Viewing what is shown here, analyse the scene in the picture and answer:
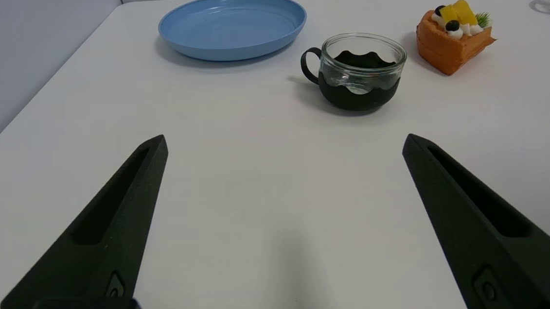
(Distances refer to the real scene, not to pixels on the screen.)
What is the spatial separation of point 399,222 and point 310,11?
409mm

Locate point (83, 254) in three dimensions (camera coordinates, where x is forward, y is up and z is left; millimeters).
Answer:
(67, -22, 42)

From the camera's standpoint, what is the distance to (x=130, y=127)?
303 millimetres

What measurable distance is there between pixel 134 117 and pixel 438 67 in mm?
335

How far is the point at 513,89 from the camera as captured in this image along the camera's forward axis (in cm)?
32.9

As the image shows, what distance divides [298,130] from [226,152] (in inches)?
2.72

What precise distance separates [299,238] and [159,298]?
0.092 metres

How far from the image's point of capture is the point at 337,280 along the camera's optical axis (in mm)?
185

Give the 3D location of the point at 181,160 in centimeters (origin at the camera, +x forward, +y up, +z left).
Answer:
(26.6, -0.5, 8.0)

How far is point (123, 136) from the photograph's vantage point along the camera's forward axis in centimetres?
29.3

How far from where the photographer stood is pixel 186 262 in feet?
0.642

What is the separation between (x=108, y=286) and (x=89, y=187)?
21.0cm

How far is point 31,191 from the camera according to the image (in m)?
0.245

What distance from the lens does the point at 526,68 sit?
35.8 centimetres

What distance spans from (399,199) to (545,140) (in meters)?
0.151

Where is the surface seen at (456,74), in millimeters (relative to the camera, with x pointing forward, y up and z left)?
(353, 89, -202)

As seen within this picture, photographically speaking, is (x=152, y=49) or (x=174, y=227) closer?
(x=174, y=227)

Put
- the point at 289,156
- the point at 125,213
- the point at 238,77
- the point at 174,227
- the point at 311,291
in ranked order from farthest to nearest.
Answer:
the point at 238,77 > the point at 289,156 > the point at 174,227 > the point at 311,291 > the point at 125,213

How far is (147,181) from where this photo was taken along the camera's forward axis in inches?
3.83

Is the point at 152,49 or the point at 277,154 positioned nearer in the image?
the point at 277,154

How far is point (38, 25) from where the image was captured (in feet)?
1.234

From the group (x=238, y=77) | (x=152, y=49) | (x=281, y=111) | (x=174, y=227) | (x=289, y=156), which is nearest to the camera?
(x=174, y=227)

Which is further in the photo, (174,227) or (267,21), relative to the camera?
(267,21)
